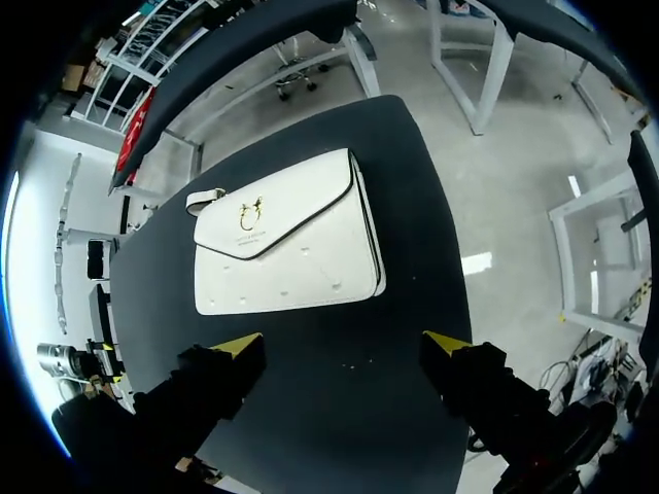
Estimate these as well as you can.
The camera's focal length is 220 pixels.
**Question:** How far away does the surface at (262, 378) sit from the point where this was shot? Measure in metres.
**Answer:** 0.239

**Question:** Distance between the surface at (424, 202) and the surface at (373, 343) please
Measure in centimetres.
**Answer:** 14.8

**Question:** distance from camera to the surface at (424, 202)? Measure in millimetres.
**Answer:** 198

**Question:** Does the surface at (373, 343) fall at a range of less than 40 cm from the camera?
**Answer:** yes

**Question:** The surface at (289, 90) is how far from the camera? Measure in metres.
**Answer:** 1.205

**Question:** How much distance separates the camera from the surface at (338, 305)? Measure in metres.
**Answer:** 0.216

